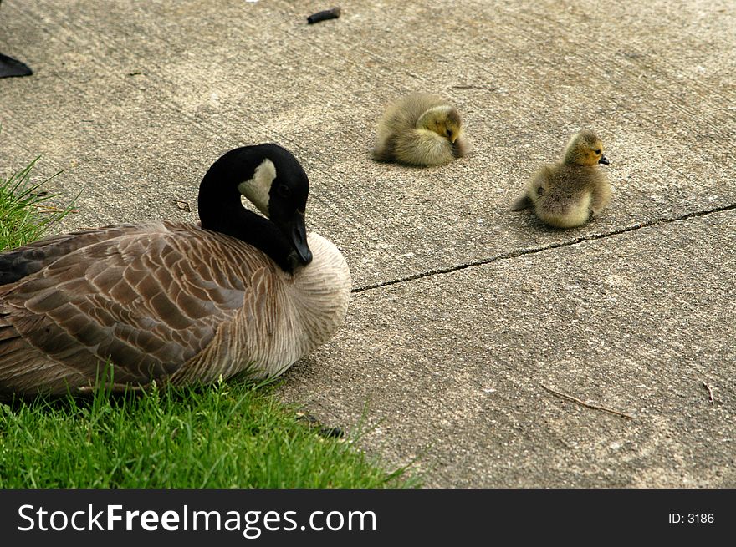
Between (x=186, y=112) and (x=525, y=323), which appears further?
(x=186, y=112)

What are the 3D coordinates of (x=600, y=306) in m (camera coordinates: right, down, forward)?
(0.98, 0.14, 8.63)

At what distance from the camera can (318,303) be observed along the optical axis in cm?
779

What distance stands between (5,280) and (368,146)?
4430 mm

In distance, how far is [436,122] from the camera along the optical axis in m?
10.9

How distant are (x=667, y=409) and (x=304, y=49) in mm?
6767

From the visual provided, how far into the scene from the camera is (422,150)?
11.0 meters

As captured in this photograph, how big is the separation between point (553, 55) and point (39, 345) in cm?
677

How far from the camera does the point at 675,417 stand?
725 cm

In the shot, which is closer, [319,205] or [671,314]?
[671,314]

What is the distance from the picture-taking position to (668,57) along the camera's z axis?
1292 centimetres

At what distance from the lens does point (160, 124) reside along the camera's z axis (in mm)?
11992

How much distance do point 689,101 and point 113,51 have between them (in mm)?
4050

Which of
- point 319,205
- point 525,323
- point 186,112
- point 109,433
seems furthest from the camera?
point 186,112

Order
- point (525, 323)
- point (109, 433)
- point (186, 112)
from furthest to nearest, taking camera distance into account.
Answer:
point (186, 112) > point (525, 323) > point (109, 433)

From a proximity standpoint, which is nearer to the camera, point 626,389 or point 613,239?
point 626,389

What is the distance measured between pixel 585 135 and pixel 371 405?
9.97 feet

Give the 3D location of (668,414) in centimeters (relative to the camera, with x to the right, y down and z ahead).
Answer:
(107, 50, 728)

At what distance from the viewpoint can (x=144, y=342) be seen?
23.0 feet

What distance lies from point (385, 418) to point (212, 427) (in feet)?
2.39

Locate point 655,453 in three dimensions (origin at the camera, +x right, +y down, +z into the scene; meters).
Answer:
(0.97, 0.61, 6.91)

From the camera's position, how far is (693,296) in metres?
8.66

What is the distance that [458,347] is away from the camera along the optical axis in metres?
8.17
